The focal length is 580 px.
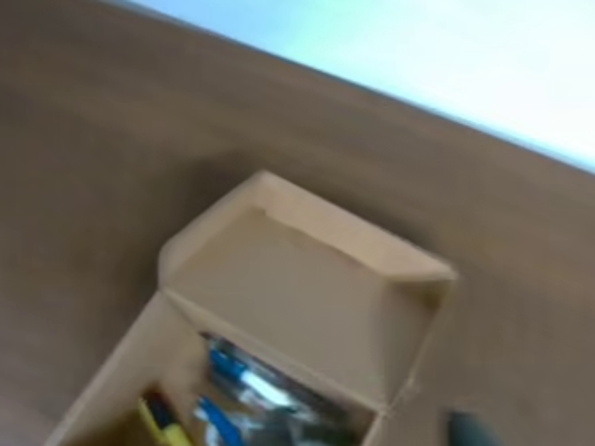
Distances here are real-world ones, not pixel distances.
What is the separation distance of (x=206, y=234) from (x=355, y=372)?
0.167 meters

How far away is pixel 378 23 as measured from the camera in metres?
0.544

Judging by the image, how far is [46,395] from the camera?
1.698 feet

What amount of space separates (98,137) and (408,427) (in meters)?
0.421

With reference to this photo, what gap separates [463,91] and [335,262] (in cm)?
22.6

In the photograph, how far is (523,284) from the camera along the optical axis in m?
0.529

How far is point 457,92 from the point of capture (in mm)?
578

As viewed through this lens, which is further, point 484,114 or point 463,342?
point 484,114

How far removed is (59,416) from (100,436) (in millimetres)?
53

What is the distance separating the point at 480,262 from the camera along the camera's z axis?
541 mm

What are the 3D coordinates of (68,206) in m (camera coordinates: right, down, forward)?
(-0.220, -0.016, 0.591)

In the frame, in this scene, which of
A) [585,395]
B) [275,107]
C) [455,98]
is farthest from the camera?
[275,107]

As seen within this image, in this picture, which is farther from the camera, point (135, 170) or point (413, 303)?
point (135, 170)

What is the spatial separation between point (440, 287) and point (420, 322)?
38mm

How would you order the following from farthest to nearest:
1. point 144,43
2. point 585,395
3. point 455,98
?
point 144,43, point 455,98, point 585,395

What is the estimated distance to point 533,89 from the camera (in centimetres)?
52.4

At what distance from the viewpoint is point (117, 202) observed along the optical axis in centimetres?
59.0

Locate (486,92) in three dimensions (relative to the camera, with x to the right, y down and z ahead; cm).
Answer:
(19.0, -13.1, 55.8)

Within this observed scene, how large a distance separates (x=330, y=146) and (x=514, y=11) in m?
0.225

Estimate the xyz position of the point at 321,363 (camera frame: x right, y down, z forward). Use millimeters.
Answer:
(18, 103, 419)

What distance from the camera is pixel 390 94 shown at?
625mm

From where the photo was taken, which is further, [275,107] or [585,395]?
[275,107]

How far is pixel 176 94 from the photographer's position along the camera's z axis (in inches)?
25.16
